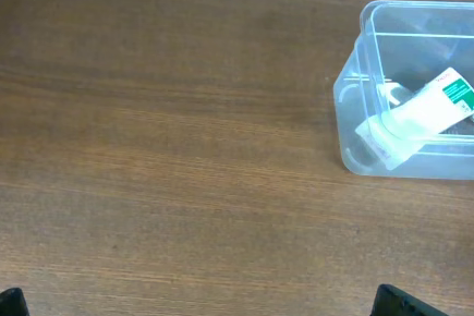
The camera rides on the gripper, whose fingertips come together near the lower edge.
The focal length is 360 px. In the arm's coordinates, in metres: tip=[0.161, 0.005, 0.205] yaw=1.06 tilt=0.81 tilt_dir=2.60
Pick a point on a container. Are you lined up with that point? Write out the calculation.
Container: pixel (424, 37)
Spot straight below the gripper: (191, 309)
Error right in the picture ≈ 0.218 m
Error up in the picture ≈ 0.248 m
Picture right, in the arm's axes = (cos(yaw), sin(yaw)) = (cos(1.06), sin(1.06)) = (0.489, 0.872)
Picture up, in the arm's axes = (-sin(yaw), cos(yaw)) = (-0.872, 0.489)
Move = error right × picture right + error up × picture up = 0.218 × (0.489, 0.872) + 0.248 × (-0.872, 0.489) = (-0.110, 0.311) m
Target = tip + move = (0.161, 0.005) + (-0.110, 0.311) = (0.051, 0.316) m
Distance to move = √((-0.110)² + 0.311²) = 0.330 m
Lined up (within 0.02 m)? 0.330 ≥ 0.02, so no
